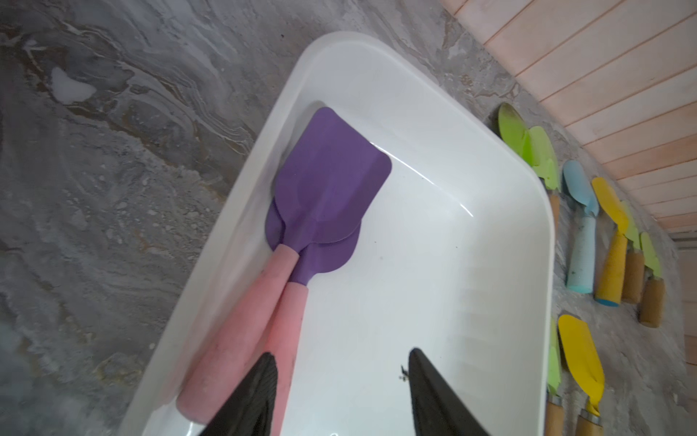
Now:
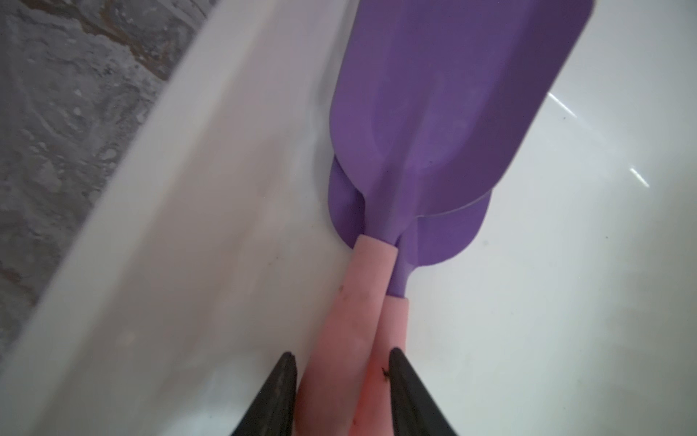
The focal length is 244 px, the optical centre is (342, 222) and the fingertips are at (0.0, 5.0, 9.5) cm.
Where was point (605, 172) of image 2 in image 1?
[447, 210]
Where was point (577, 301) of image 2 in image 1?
[437, 287]
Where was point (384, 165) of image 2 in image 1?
[300, 211]
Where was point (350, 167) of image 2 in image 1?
[281, 208]
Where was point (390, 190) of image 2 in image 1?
[300, 224]
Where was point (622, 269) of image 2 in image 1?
[465, 265]
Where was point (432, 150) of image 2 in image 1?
[325, 211]
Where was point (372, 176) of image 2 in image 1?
[293, 216]
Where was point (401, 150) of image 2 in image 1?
[310, 206]
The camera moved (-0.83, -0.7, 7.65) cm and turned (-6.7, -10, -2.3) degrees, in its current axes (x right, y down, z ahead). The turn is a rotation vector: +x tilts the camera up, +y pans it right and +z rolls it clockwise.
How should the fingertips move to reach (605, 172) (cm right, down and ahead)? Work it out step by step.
Match in image 1: (447, 210)
Lens distortion: small
Corrected for the turn = (447, 210) rotated by (6.7, 10, 2.3) degrees = (505, 184)
Shift in x = 505 - 605 = -100 px
Pixels from centre = 505 - 342 = 163 px
Depth = (focal length * move right - pixels from centre * move ahead) / shift = (244 * (-0.83) - 163 * 7.65) / (-100) = (-202.52 - 1246.95) / (-100) = -1449.47 / (-100) = 14.5 cm
Right of the camera ~ 15.7 cm
Down from the camera ~ -2.8 cm
From the fingertips = (right, down, depth) - fingertips = (15.7, -2.8, 14.5) - (0.0, 5.0, 9.5) = (15.7, -7.8, 5.0) cm
If I closed now, would that point be between the fingertips? no
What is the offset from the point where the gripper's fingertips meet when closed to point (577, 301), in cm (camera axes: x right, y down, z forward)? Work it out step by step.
Match in image 1: (437, 287)
Lens distortion: small
Corrected for the turn = (437, 287) rotated by (6.7, 10, 2.3) degrees = (484, 266)
Shift in x = 484 - 577 = -93 px
Pixels from centre = 484 - 342 = 142 px
Depth = (focal length * move right - pixels from centre * move ahead) / shift = (244 * (-0.83) - 142 * 7.65) / (-93) = (-202.52 - 1086.3) / (-93) = -1288.82 / (-93) = 13.9 cm
Right of the camera ~ 13.4 cm
Down from the camera ~ 4.2 cm
From the fingertips = (right, down, depth) - fingertips = (13.4, 4.2, 13.9) - (0.0, 5.0, 9.5) = (13.4, -0.8, 4.4) cm
If I closed now, would that point be between the fingertips? no
